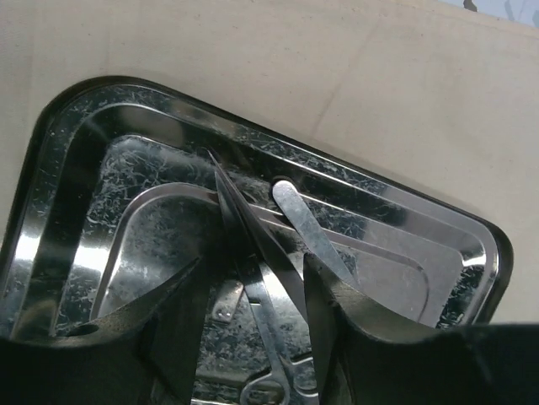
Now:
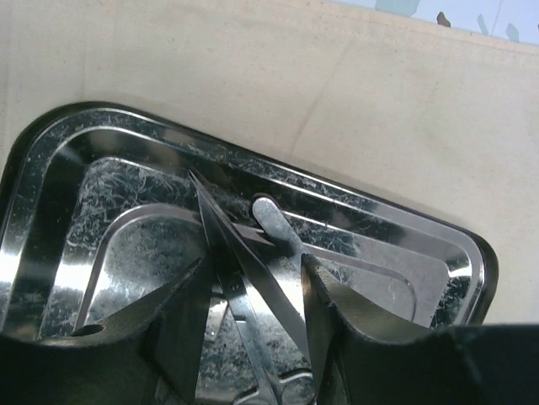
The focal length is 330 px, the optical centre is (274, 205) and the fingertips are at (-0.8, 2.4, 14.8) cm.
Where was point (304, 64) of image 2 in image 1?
[329, 45]
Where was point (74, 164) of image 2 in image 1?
[96, 140]
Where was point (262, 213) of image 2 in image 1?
[282, 196]
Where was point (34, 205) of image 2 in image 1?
[56, 180]
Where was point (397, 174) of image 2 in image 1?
[416, 160]
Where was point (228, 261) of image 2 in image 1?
[244, 244]
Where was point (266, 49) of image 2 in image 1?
[292, 28]
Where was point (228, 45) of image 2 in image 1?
[254, 23]
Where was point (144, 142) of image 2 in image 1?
[167, 119]
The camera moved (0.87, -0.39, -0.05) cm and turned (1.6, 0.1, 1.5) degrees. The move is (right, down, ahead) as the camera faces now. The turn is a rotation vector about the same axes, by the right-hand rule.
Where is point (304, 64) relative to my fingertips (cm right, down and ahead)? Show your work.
Same point in image 1: (329, 45)
Lens distortion: small
Without the rotation = (329, 45) rotated by (-1.6, -0.1, -1.5) degrees = (324, 55)
Shift in x = 324 − 304 = 20 px
Pixels from centre = 324 − 274 = 50 px
Depth = (focal length × move right − pixels from centre × move ahead) ÷ shift = (330 × 0.87 − 50 × (-0.05)) ÷ 20 = (287.1 − (-2.5)) ÷ 20 = 289.6 ÷ 20 = 14.5 cm
Right of the camera = (x − centre x) × depth ÷ focal length = (304 − 274) × 14.5 ÷ 330 = 1.3 cm
Down from the camera = (y − centre y) × depth ÷ focal length = (64 − 205) × 14.5 ÷ 330 = -6.2 cm
Offset = (right, down, depth) − fingertips = (1.3, -6.2, 14.5) − (-0.8, 2.4, 14.8) = (2.1, -8.6, -0.3) cm
Would closing now pinch that exact spot? no
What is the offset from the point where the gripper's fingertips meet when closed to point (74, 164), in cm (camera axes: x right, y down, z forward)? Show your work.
Same point in image 1: (96, 140)
Lens distortion: small
Without the rotation = (96, 140) rotated by (-1.6, -0.1, -1.5) degrees = (95, 154)
Shift in x = 95 − 74 = 21 px
Pixels from centre = 95 − 274 = -179 px
Depth = (focal length × move right − pixels from centre × move ahead) ÷ shift = (330 × 0.87 − (-179) × (-0.05)) ÷ 21 = (287.1 − 8.95) ÷ 21 = 278.15 ÷ 21 = 13.2 cm
Right of the camera = (x − centre x) × depth ÷ focal length = (74 − 274) × 13.2 ÷ 330 = -8.0 cm
Down from the camera = (y − centre y) × depth ÷ focal length = (164 − 205) × 13.2 ÷ 330 = -1.6 cm
Offset = (right, down, depth) − fingertips = (-8.0, -1.6, 13.2) − (-0.8, 2.4, 14.8) = (-7.2, -4.0, -1.6) cm
Would closing now pinch that exact spot? no
